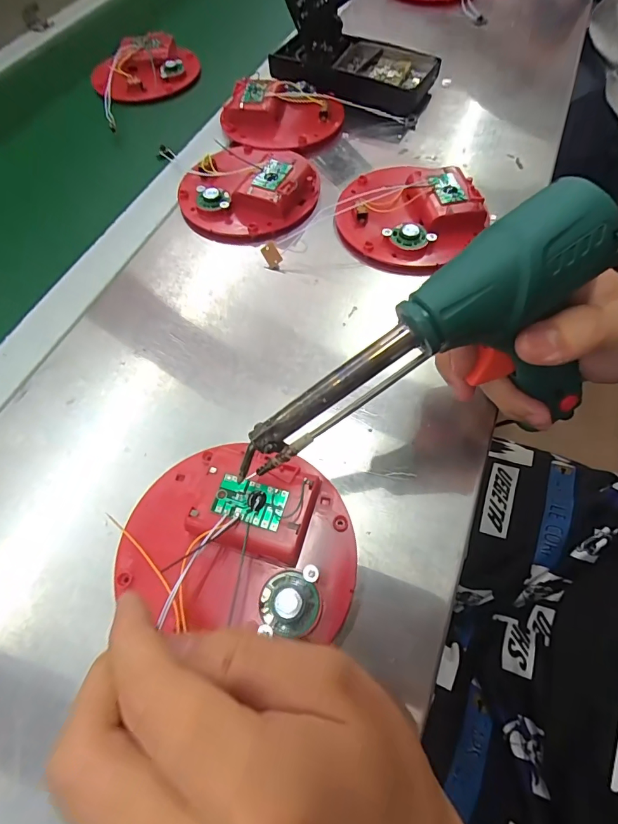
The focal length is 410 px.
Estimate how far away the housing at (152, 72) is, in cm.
47.3
